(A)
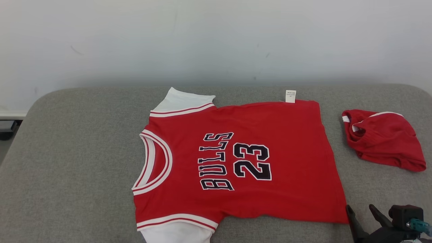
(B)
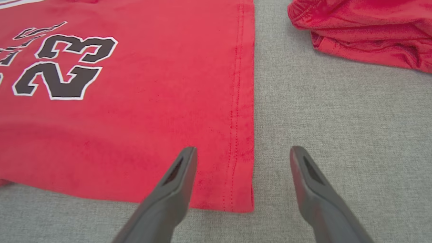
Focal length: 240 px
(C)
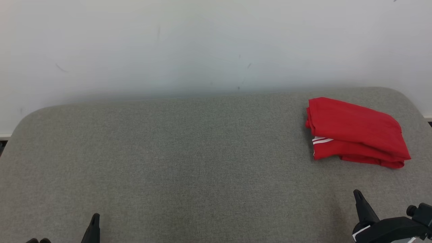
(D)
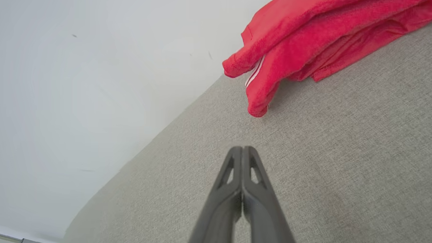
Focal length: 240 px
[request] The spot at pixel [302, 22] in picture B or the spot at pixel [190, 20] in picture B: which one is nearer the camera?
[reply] the spot at pixel [302, 22] in picture B
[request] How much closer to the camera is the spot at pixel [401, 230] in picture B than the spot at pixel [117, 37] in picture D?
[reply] 17.2 in
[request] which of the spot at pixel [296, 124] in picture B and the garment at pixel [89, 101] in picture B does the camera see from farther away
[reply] the garment at pixel [89, 101] in picture B
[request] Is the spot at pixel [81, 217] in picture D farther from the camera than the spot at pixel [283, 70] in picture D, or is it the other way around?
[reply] the spot at pixel [81, 217] in picture D
